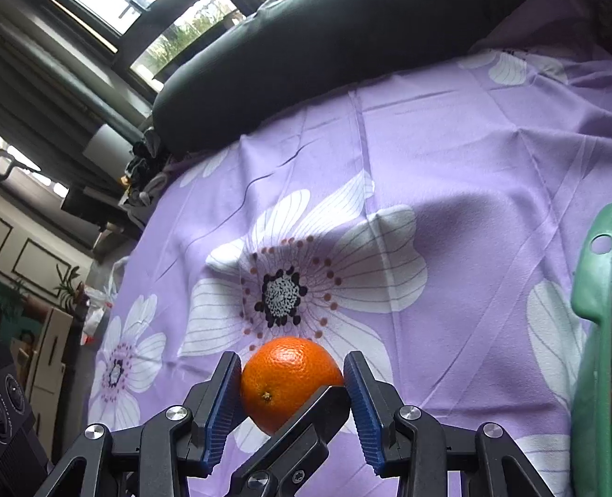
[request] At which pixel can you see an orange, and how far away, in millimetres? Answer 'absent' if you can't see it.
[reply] (290, 383), 98 mm
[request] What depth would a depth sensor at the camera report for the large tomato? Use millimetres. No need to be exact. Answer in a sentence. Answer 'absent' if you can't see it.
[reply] absent
